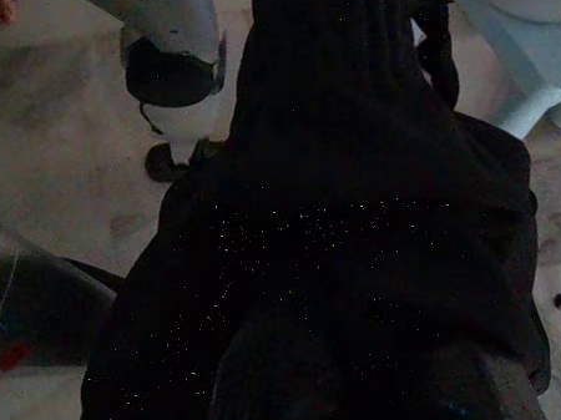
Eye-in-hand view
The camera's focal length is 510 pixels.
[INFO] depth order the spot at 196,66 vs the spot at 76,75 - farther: the spot at 76,75
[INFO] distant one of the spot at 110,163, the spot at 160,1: the spot at 110,163
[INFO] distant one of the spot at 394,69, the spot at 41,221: the spot at 41,221
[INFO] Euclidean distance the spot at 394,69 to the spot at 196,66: 372 millimeters
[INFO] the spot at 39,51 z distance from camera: 916 millimeters
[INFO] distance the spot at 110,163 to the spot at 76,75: 188 millimeters
